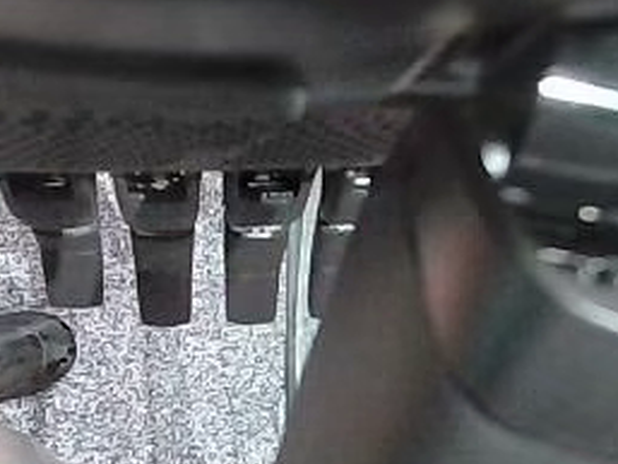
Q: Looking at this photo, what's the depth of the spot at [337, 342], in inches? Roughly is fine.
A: ~3 in
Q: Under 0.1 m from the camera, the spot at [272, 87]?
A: Yep
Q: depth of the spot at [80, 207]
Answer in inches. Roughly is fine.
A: ~5 in
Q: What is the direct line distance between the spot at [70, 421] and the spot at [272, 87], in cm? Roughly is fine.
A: ~58 cm
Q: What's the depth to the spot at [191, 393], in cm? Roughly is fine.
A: ~62 cm
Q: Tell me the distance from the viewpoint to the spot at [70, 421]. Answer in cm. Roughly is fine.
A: ~58 cm
